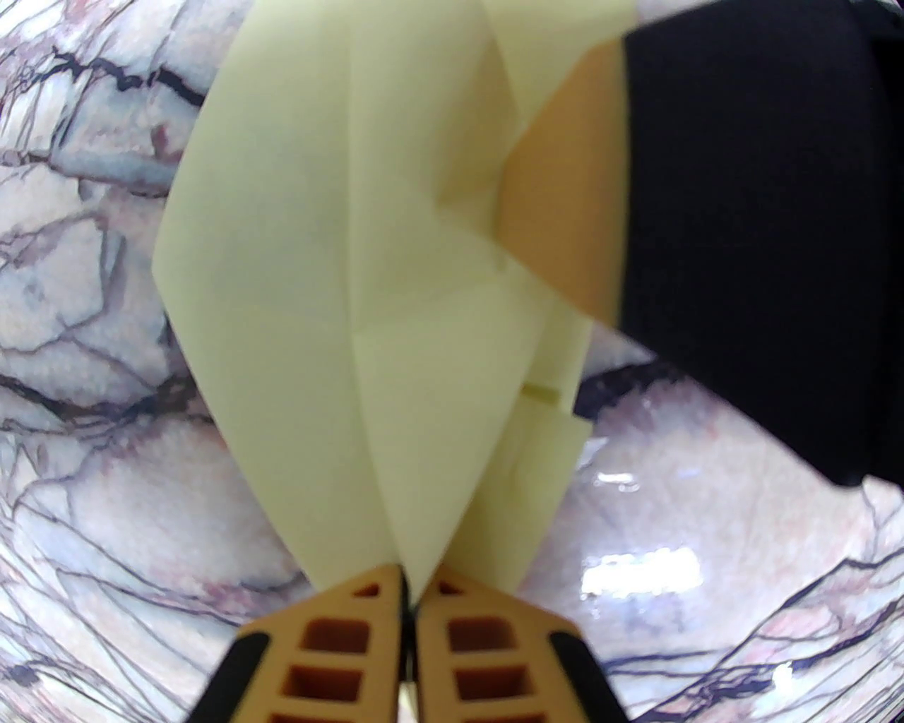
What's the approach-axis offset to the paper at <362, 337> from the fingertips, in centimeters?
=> 2.1 cm.
